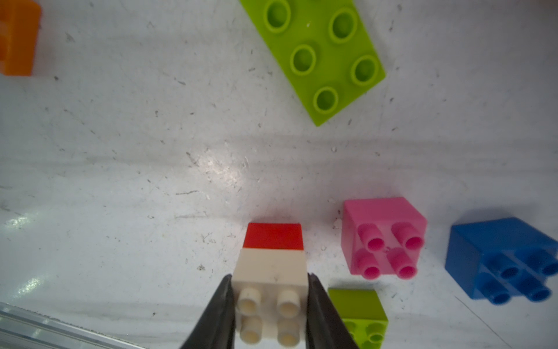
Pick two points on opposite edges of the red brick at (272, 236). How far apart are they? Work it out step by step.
Physical size ≈ 3.0 cm
Edge pixels: (245, 236), (302, 236)
Apparent size = 302 − 245 = 57 px
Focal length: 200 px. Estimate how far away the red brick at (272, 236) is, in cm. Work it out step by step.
Distance from the camera = focal length × physical size ÷ apparent size = 200 × 3.0 ÷ 57 = 10.5 cm
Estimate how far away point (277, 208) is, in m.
0.112
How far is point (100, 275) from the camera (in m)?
0.141
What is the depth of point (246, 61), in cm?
8.5
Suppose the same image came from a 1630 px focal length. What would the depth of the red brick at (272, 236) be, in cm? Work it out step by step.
Distance from the camera = focal length × physical size ÷ apparent size = 1630 × 3.0 ÷ 57 = 85.8 cm
